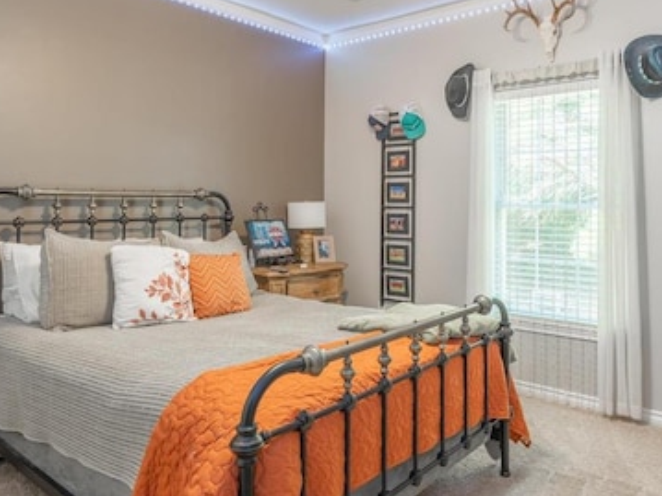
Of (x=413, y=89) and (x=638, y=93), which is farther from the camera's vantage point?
(x=413, y=89)

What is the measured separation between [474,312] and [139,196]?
87.4 inches

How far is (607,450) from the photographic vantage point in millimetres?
2974

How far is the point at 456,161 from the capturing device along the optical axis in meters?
4.07

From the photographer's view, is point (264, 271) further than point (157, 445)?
Yes

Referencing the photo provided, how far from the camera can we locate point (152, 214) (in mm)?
3669

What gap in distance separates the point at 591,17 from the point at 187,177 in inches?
112

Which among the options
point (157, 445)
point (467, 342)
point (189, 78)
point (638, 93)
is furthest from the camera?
point (189, 78)

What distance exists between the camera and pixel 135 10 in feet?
11.5

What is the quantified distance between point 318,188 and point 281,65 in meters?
1.08

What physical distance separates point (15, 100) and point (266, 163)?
5.96ft

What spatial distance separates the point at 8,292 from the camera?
290 centimetres

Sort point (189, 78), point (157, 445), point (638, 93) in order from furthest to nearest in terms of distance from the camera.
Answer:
point (189, 78) > point (638, 93) > point (157, 445)

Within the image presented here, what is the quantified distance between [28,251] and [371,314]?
1.76m

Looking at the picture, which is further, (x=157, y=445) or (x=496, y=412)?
(x=496, y=412)

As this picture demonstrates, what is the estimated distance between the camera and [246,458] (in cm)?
144

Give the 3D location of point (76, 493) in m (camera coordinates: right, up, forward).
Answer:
(-0.97, -0.93, 2.24)

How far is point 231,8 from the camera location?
4.03m

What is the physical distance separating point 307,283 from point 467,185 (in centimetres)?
137

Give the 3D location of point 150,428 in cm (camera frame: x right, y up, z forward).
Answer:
(-57, -57, 184)

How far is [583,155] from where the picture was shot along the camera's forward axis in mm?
3478

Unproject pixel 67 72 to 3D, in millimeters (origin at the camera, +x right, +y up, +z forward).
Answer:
(-1522, 1020, 3234)

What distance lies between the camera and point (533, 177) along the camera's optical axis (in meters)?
3.70
